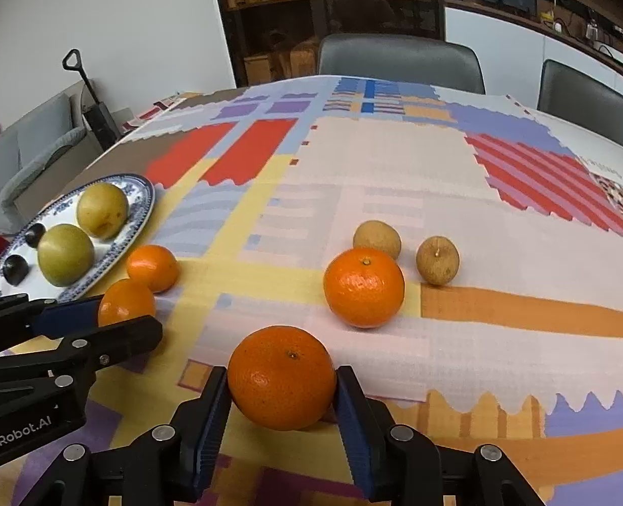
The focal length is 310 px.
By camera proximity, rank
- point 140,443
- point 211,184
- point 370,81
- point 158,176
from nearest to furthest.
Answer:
point 140,443 → point 211,184 → point 158,176 → point 370,81

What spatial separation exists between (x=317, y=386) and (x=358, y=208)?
0.155 meters

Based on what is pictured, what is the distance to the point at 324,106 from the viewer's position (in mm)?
432

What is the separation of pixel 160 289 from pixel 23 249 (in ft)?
0.785

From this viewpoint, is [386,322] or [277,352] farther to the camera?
[386,322]

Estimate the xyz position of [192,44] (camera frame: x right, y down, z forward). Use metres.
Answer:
(-0.588, -1.147, 1.306)

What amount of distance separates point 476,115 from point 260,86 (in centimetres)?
43.6

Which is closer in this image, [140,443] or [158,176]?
[140,443]

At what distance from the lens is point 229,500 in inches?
3.70

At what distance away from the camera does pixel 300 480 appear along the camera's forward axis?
10.1 cm

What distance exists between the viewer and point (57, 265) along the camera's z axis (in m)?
0.167

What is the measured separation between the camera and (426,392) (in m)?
0.125

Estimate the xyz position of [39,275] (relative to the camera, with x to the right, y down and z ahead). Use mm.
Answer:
(-250, 11, 207)

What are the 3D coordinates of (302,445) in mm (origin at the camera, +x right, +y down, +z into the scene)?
(-2, 80, 112)

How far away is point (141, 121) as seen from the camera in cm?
126.8

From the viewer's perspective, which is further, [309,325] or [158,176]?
[158,176]

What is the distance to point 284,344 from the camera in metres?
0.104

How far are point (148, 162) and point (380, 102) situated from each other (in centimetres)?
35.0

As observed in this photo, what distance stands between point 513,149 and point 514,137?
0.052 m

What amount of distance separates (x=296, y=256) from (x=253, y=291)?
3.7 cm

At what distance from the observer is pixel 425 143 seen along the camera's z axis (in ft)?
1.040

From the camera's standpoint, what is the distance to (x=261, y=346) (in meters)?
0.104

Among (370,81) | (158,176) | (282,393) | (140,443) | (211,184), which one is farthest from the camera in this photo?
(370,81)
